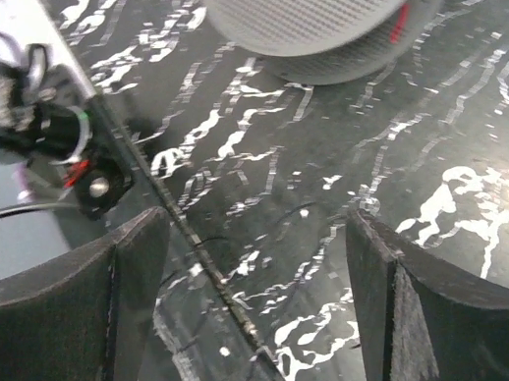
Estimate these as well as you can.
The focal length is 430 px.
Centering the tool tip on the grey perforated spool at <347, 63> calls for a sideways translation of 7 cm to the right.
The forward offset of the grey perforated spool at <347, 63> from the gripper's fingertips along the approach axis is 21 cm.
